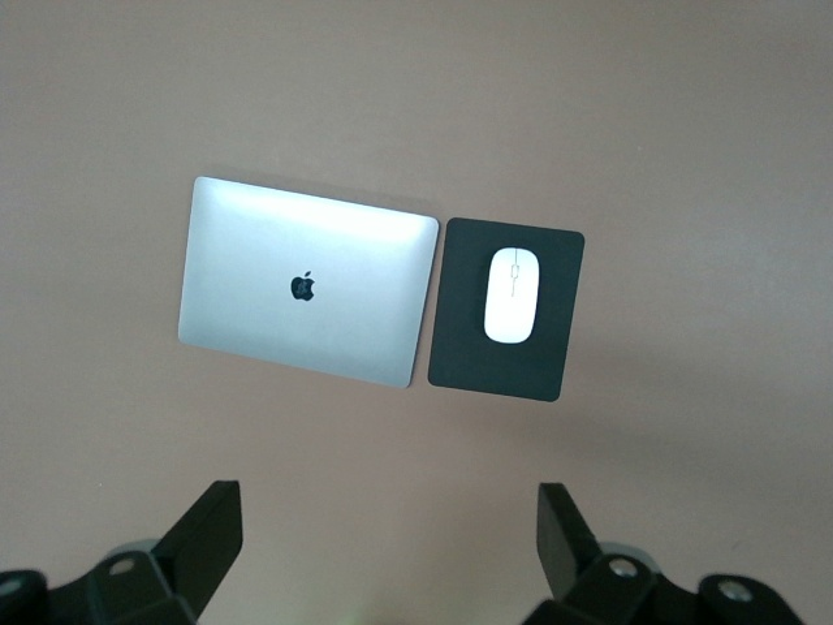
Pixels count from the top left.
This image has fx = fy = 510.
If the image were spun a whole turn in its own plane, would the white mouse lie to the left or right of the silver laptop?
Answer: right
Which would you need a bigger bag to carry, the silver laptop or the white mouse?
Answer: the silver laptop
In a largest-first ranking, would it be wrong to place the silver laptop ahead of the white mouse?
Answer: no
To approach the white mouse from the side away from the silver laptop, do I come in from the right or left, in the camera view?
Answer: right
